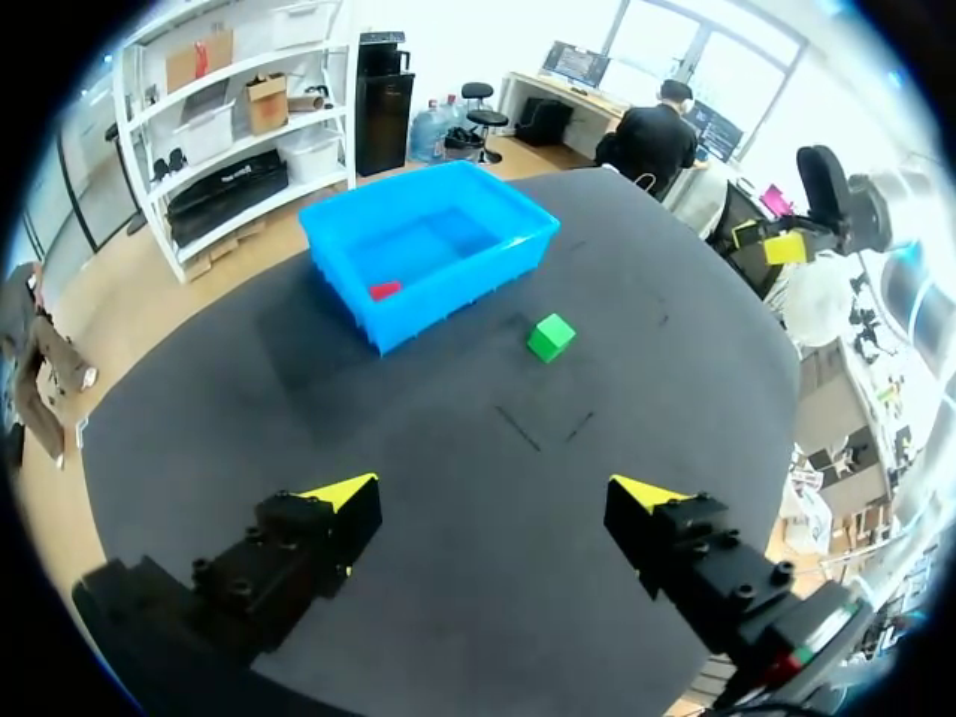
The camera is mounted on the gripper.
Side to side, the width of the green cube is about 4.0 cm.
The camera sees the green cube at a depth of 28.2 cm.
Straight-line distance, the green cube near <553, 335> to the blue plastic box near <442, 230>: 19.9 cm.
